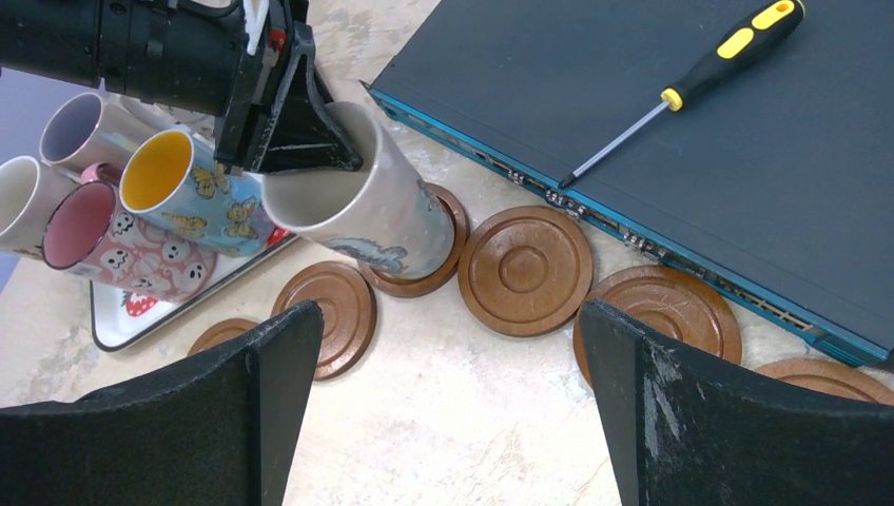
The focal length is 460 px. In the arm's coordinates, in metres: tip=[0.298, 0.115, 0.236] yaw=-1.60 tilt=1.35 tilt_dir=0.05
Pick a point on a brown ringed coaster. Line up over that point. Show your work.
Brown ringed coaster: at (526, 260)
Going straight down, the gripper lands at: (557, 400)
Gap right in the picture: about -0.012 m
Gap up in the picture: about 0.109 m
Picture right, in the arm's axes = (cos(yaw), sin(yaw)) = (cos(-1.60), sin(-1.60)) = (-0.029, -1.000)
Picture up, in the arm's axes = (-sin(yaw), cos(yaw)) = (1.000, -0.029)
Move = gap right * picture right + gap up * picture up = -0.012 * (-0.029, -1.000) + 0.109 * (1.000, -0.029) = (0.109, 0.009) m
New position = tip + move = (0.298, 0.115) + (0.109, 0.009) = (0.407, 0.124) m
Distance to move = sqrt(0.109^2 + 0.009^2) = 0.109 m
Lined up before the move (within 0.02 m)? 0.109 >= 0.02, so no
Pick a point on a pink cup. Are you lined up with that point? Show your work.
Pink cup: at (110, 248)
Going straight down, the gripper lands at: (557, 400)
Gap right in the picture: about -0.350 m
Gap up in the picture: about 0.128 m
Picture right, in the arm's axes = (cos(yaw), sin(yaw)) = (cos(-1.60), sin(-1.60)) = (-0.029, -1.000)
Picture up, in the arm's axes = (-sin(yaw), cos(yaw)) = (1.000, -0.029)
Move = gap right * picture right + gap up * picture up = -0.350 * (-0.029, -1.000) + 0.128 * (1.000, -0.029) = (0.138, 0.346) m
New position = tip + move = (0.298, 0.115) + (0.138, 0.346) = (0.436, 0.461) m
Distance to move = sqrt(0.138^2 + 0.346^2) = 0.373 m
Lined up (within 0.02 m)? 0.373 >= 0.02, so no
